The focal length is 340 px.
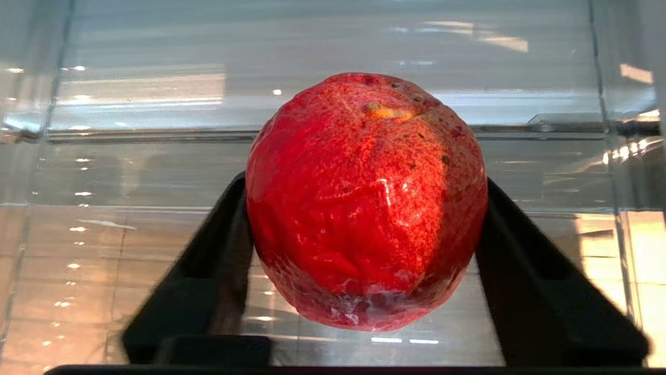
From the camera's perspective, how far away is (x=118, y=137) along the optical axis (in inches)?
10.65
